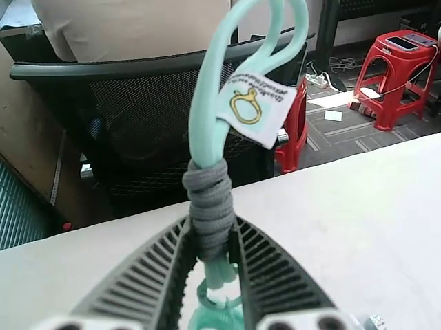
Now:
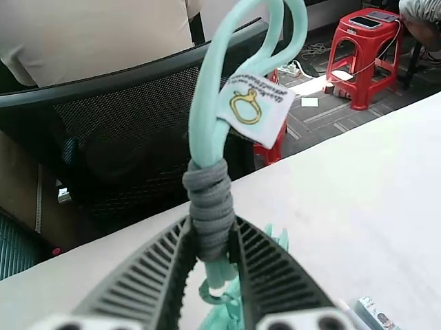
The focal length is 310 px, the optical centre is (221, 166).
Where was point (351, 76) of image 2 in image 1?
[378, 95]
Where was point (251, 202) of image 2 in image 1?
[267, 206]
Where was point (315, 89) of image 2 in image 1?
[341, 104]
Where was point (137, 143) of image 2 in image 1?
[161, 131]
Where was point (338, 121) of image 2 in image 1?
[360, 139]
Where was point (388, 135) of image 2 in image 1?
[416, 159]
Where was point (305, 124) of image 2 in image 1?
[326, 137]
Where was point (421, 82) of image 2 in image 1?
out of view
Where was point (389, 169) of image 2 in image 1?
[412, 193]
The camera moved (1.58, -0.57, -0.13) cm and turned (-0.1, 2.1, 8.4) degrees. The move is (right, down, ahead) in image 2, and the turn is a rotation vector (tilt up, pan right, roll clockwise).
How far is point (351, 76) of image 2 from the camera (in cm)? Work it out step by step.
Same point in image 1: (378, 95)
Lens distortion: small
Corrected for the turn = (378, 95) rotated by (0.1, -2.1, -8.4) degrees = (352, 75)
Shift in x = 352 - 351 = 1 px, too small to triangulate
Estimated depth ≈ 204.7 cm
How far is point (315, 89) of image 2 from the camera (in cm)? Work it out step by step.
Same point in image 1: (341, 104)
Lens distortion: small
Corrected for the turn = (341, 104) rotated by (0.1, -2.1, -8.4) degrees = (318, 88)
Shift in x = 318 - 315 = 3 px, too small to triangulate
Estimated depth ≈ 223.0 cm
